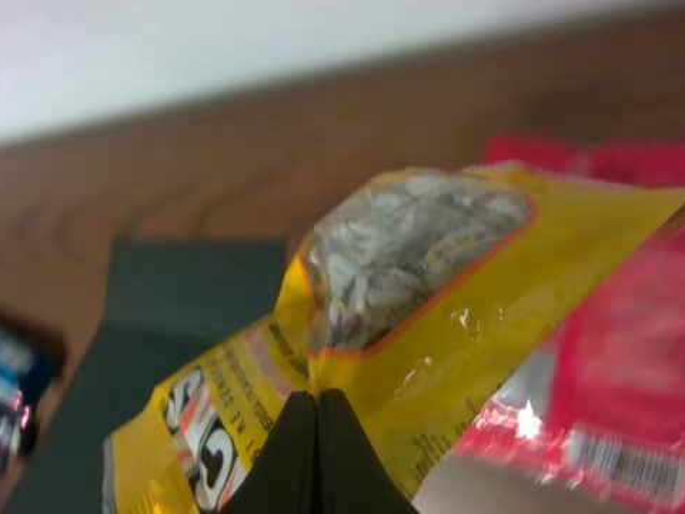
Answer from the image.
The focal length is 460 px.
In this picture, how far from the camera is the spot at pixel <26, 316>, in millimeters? Approximately 485mm
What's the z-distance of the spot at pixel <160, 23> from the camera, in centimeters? Approximately 30.1cm
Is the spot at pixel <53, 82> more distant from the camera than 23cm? Yes
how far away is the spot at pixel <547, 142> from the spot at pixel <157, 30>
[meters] Approximately 0.262m
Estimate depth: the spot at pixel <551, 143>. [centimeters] Approximately 25.6cm
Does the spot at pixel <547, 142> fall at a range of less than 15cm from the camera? No
